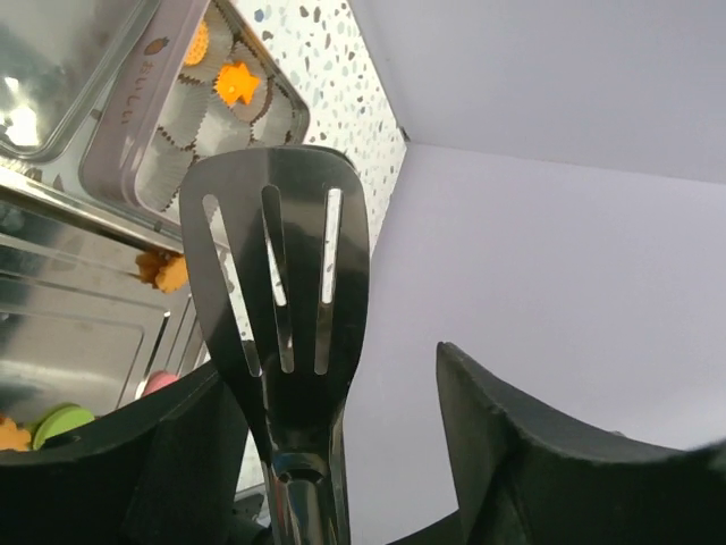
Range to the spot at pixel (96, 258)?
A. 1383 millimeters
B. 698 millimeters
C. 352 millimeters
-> C
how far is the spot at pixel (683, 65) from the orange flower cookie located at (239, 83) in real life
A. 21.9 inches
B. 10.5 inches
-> A
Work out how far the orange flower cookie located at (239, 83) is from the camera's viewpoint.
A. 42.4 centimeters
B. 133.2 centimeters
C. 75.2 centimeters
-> A
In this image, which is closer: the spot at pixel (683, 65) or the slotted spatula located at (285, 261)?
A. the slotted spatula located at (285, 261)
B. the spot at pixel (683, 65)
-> A
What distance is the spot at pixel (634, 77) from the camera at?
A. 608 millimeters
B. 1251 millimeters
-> A
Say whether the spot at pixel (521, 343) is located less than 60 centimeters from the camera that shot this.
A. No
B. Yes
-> A
